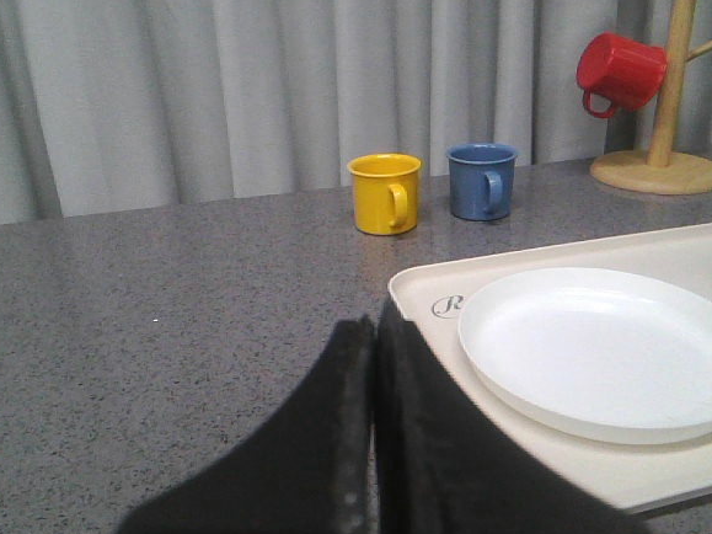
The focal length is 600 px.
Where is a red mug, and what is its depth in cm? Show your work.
Location: (621, 69)
Edge pixels: (578, 67), (657, 91)
Apparent span = √((657 - 578)² + (91 - 67)²) = 83 px
Actual span ≈ 9.5 cm
Depth = focal length × actual span / apparent span = 600 × 9.5 / 83 = 68.7 cm
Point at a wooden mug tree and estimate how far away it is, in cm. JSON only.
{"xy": [660, 170], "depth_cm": 75.7}
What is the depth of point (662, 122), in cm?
74.8
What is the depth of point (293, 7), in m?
0.725
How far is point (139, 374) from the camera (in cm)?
42.0
